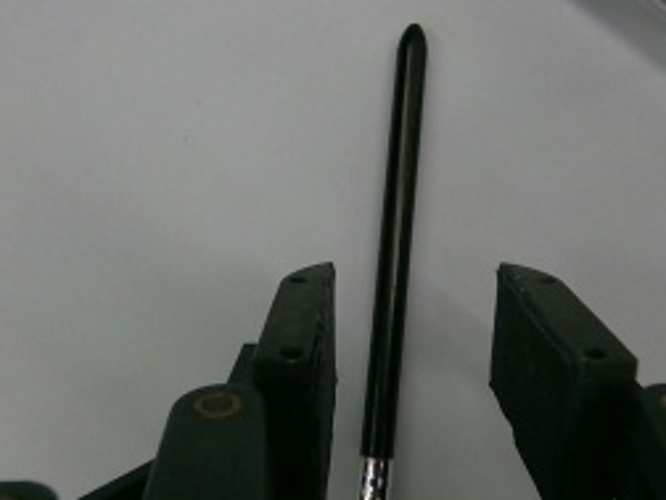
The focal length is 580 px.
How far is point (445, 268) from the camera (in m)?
0.137
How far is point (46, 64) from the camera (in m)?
0.142
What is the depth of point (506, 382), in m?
0.095
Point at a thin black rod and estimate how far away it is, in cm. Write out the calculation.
Pixel: (381, 411)
Edges: (376, 457), (414, 25)
Size in pixels = sqrt((414 - 376)^2 + (457 - 25)^2) = 434 px
True size: about 10.4 cm
Distance = focal length * true size / size in pixels = 580 * 10.4 / 434 = 13.9 cm
